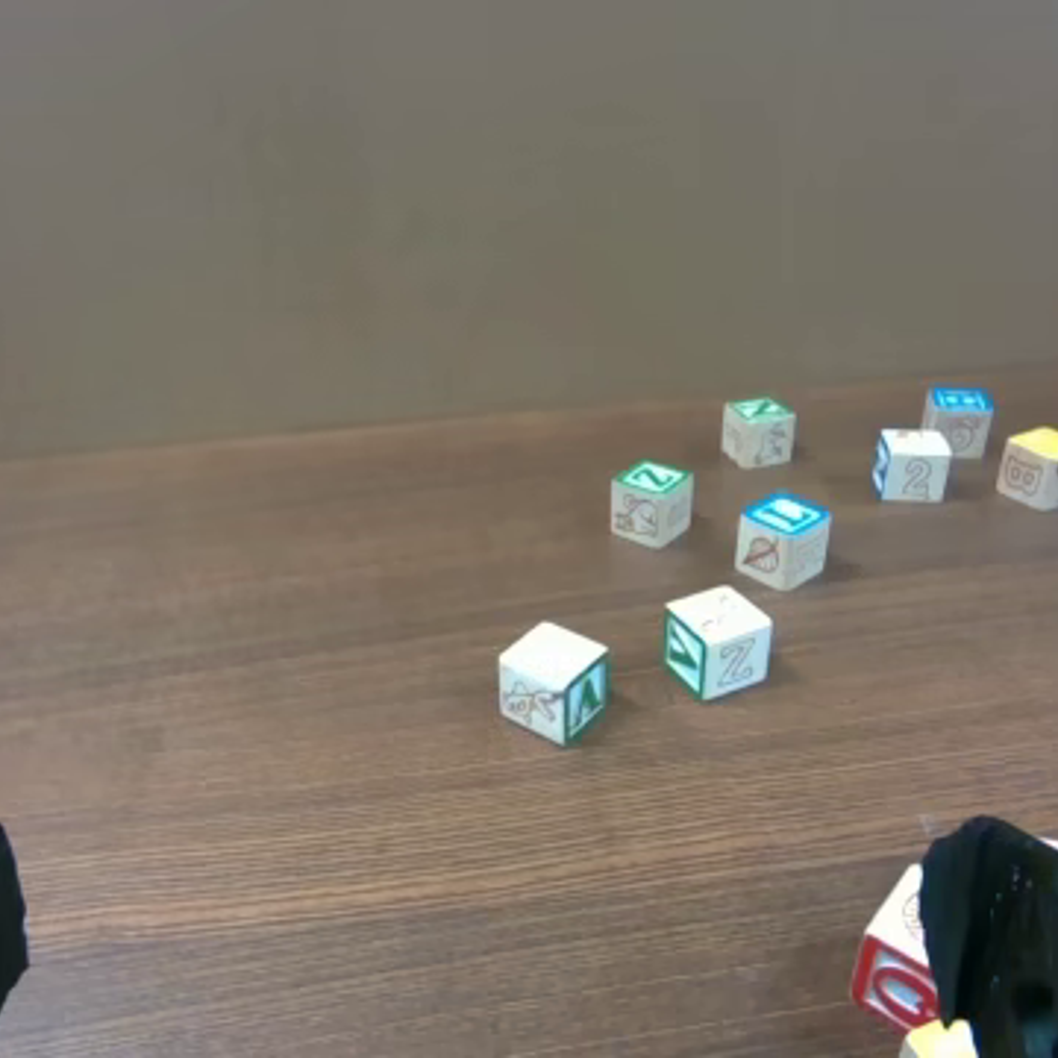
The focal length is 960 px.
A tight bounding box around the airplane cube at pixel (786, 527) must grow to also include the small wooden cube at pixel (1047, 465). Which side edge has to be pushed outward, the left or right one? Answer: right
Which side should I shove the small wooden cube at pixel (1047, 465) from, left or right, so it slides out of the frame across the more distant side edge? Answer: right
